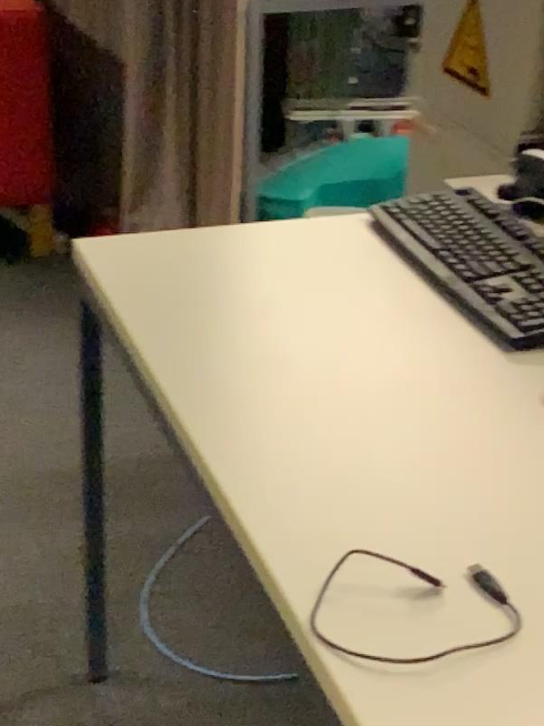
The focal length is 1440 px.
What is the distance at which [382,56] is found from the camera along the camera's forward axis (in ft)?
13.7

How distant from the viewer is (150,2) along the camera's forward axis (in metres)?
3.33

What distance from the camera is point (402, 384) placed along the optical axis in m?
1.59

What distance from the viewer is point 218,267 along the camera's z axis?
186 cm

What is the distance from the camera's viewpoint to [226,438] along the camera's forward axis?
147 centimetres

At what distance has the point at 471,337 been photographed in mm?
1703

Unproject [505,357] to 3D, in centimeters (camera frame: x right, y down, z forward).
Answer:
(27, -1, 165)

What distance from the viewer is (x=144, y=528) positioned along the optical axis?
2.62 metres

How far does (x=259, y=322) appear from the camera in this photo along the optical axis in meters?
1.71

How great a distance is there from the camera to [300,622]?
1.20 metres
